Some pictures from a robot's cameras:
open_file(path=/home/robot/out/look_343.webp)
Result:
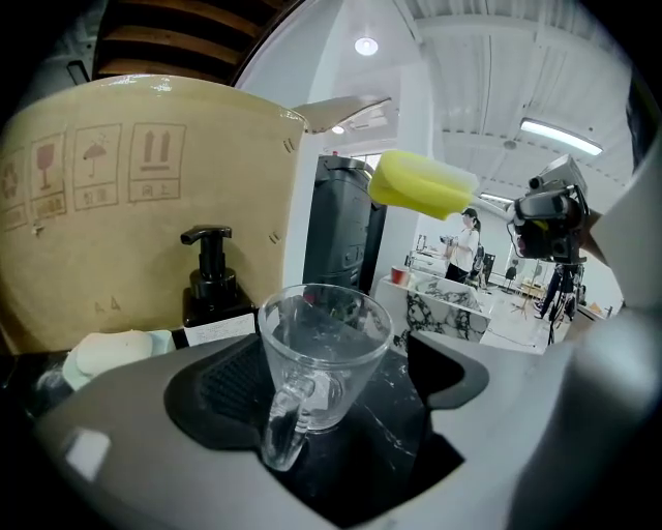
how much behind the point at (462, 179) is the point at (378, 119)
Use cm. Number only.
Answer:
326.8
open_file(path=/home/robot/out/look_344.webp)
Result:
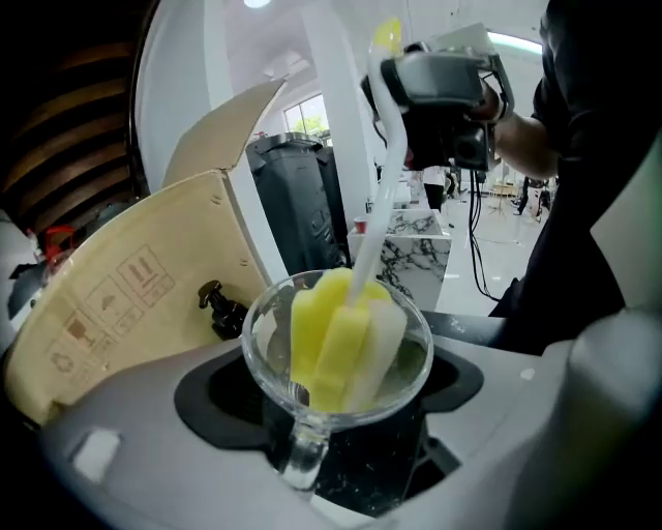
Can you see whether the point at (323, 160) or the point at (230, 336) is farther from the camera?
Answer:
point at (323, 160)
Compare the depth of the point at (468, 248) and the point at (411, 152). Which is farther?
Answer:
point at (468, 248)
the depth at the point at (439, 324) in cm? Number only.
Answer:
21.3
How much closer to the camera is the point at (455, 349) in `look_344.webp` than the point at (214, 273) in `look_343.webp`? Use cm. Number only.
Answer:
6.7
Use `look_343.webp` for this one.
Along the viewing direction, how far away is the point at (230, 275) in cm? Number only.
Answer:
13.7
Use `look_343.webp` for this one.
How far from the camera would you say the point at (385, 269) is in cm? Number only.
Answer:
111.6
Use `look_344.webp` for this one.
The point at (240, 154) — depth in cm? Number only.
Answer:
20.5
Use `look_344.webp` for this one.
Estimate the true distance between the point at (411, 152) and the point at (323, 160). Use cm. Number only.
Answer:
121.8
